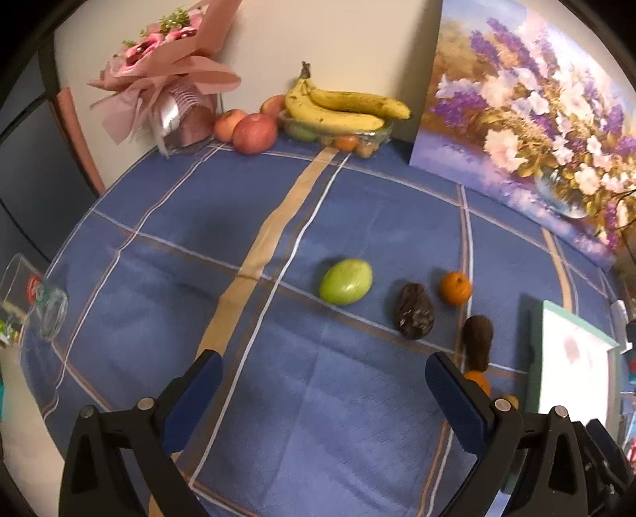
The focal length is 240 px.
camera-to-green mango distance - 20.9 cm
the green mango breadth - 4.1 cm
